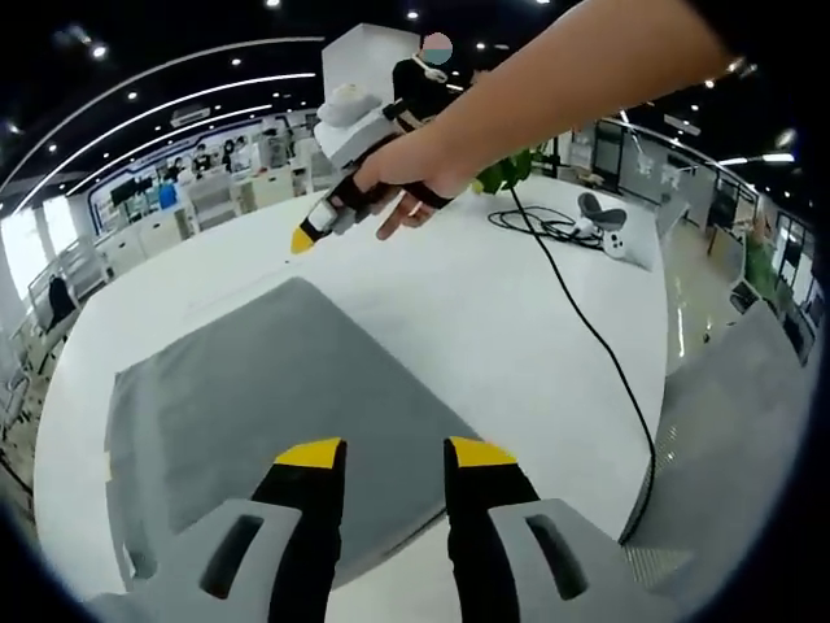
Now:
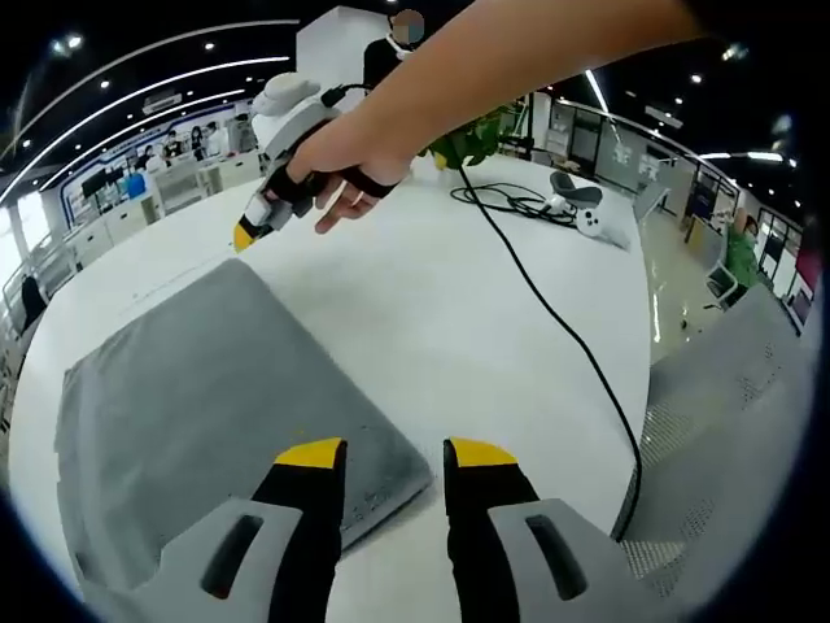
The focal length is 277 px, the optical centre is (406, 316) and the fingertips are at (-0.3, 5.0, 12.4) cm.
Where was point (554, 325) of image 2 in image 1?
[588, 337]
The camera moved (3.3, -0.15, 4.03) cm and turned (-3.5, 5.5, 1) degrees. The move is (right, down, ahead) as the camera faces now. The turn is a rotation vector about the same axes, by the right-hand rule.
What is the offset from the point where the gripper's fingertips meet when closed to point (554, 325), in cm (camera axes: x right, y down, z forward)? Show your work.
Same point in image 1: (588, 337)
Lens distortion: too large to triangulate
Depth ≈ 25.8 cm
Right of the camera ≈ 15.4 cm
Down from the camera ≈ 0.9 cm
Offset = (right, down, depth) - fingertips = (15.4, 0.9, 25.8) - (-0.3, 5.0, 12.4) = (15.7, -4.1, 13.4) cm
Between the fingers? no
